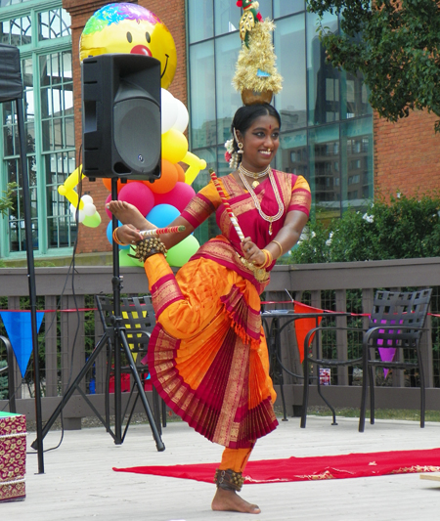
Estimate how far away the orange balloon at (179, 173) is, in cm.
1112.9
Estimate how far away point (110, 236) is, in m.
10.961
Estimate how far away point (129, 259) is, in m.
11.008
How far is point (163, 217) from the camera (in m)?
10.359
